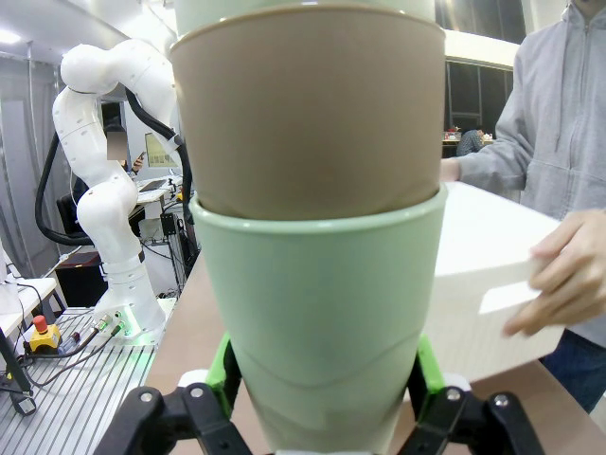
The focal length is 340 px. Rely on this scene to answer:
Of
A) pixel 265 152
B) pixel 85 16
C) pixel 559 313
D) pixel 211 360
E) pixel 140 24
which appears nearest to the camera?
pixel 265 152

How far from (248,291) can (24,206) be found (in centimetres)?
452.7

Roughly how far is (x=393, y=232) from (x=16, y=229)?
4369 millimetres

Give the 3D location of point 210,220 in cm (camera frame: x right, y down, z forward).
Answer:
(-2.1, -0.5, 7.5)

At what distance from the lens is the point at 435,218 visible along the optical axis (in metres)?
0.075

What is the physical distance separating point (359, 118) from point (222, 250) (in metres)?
0.042

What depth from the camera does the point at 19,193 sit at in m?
2.998

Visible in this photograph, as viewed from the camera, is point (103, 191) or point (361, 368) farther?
point (103, 191)

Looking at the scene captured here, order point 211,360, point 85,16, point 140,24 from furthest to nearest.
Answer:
point 140,24 → point 85,16 → point 211,360

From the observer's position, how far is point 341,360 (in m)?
0.084

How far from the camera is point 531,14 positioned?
4.407 metres

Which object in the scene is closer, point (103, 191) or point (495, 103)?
point (103, 191)

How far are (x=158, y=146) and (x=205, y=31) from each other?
3.400m

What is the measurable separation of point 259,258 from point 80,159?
78.2 cm

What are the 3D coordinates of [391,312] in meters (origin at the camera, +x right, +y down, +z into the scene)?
(0.022, 0.018, 0.080)

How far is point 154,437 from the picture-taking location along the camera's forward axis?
79 mm

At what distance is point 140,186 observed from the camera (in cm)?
275.0

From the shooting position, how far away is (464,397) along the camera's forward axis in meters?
0.087

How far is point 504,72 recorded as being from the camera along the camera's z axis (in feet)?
19.161

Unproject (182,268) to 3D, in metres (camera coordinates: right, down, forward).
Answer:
(-0.945, 0.218, 2.542)

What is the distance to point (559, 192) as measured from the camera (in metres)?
0.391

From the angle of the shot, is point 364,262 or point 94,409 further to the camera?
point 94,409
